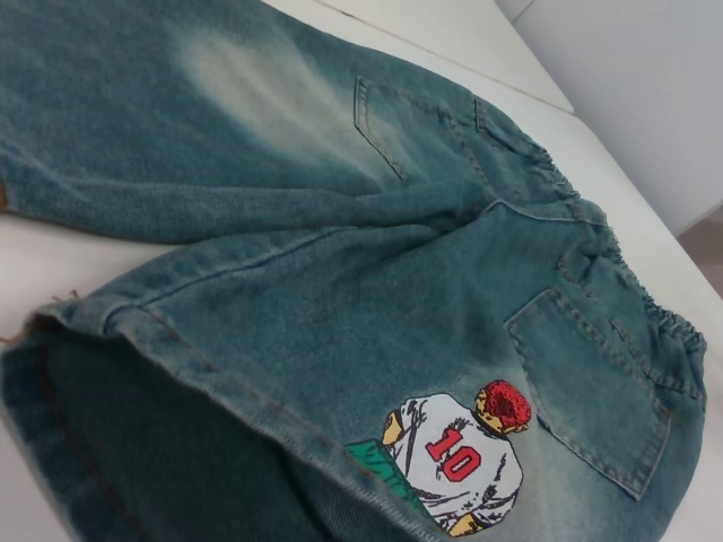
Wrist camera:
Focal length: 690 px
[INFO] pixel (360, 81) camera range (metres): 0.469
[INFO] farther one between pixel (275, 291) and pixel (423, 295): pixel (423, 295)
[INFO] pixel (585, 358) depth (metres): 0.444
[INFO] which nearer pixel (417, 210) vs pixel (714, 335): pixel (417, 210)
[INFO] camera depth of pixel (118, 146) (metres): 0.279
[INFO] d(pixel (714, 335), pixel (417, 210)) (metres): 0.484
